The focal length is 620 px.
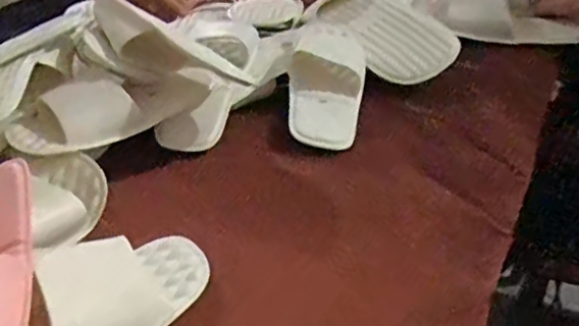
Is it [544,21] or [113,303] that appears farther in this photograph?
[544,21]

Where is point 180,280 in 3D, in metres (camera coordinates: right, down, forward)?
(-0.091, 0.099, 0.528)

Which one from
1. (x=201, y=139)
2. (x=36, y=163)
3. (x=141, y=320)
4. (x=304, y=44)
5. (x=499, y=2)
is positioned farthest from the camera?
(x=499, y=2)

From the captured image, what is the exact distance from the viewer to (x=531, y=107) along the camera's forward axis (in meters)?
0.753

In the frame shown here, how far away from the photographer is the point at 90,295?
49.0 centimetres

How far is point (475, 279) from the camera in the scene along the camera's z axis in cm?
54.5

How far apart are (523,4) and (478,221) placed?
1.603ft

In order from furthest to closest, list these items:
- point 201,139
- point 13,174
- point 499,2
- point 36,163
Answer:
1. point 499,2
2. point 201,139
3. point 36,163
4. point 13,174

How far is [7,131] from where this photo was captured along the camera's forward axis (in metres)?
0.671

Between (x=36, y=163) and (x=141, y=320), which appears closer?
(x=141, y=320)

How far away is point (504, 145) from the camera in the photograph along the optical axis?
0.690 meters

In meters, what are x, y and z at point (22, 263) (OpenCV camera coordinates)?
(-0.200, 0.076, 0.477)

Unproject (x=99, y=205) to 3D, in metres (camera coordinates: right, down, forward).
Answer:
(-0.186, 0.041, 0.617)

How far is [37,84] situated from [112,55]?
8.8cm

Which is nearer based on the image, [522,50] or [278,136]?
[278,136]

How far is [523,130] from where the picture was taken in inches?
28.28

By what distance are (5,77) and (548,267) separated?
86.3 centimetres

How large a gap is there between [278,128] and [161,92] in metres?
0.141

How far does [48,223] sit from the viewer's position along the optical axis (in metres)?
0.596

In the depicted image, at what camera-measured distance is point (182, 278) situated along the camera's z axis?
53.0 centimetres

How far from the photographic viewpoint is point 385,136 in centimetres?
72.1

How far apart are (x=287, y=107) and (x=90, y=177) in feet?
0.810

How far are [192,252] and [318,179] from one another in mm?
177
